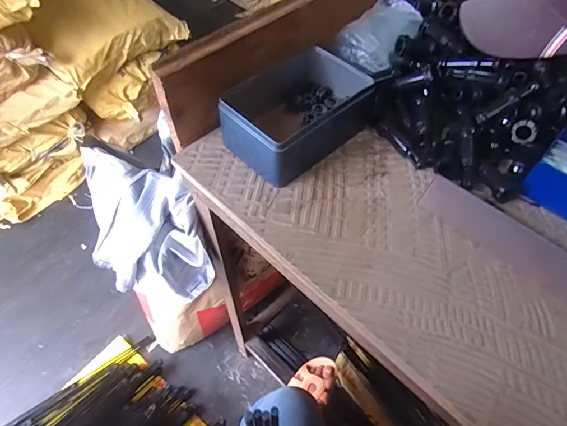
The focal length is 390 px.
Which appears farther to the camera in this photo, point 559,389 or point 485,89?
point 485,89

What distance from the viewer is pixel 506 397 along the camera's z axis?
294mm

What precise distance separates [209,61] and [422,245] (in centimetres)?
27.9

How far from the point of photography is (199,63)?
0.39m

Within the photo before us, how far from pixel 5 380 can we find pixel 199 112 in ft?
3.35

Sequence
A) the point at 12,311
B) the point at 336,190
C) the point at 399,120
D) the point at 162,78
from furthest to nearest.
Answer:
the point at 12,311
the point at 399,120
the point at 336,190
the point at 162,78

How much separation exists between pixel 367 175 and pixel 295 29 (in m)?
0.20

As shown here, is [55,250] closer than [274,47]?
No

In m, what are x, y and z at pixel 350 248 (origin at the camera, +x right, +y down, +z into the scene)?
(0.063, 0.033, 0.364)

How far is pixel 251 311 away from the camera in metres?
1.07

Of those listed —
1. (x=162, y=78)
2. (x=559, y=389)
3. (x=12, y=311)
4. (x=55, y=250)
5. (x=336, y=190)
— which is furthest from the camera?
(x=55, y=250)

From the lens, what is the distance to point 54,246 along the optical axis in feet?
4.02

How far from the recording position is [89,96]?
1208mm

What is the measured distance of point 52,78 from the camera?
110.5 cm

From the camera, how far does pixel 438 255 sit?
363mm

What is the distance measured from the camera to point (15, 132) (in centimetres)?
110.7

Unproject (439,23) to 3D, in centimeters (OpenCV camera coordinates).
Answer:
(19.1, -23.2, 47.6)

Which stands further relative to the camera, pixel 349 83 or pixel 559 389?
pixel 349 83

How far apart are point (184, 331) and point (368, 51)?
28.94 inches

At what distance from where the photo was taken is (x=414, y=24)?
0.50 m

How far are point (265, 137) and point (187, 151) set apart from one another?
0.11 metres

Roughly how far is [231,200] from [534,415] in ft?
1.01

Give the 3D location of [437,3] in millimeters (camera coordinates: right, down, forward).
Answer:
(197, -268, 498)
